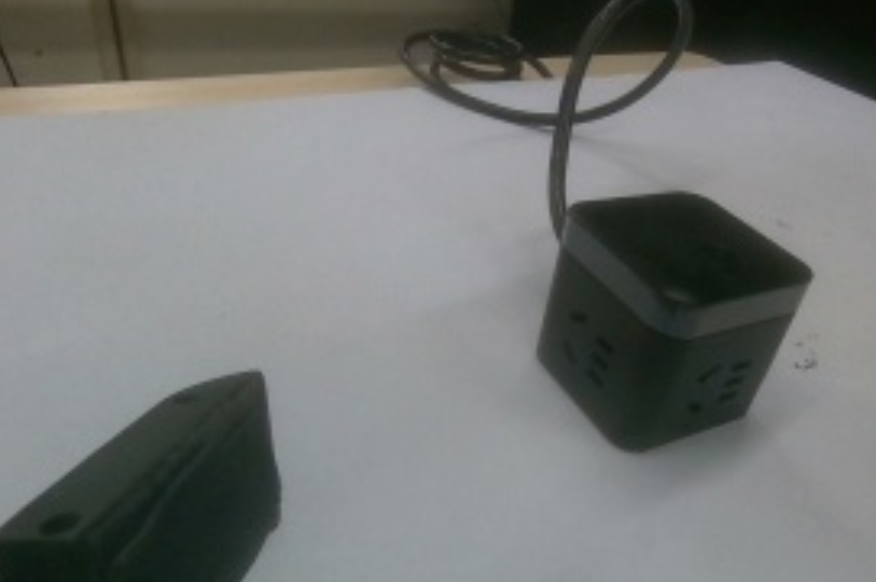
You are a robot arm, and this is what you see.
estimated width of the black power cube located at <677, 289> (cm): 7.5
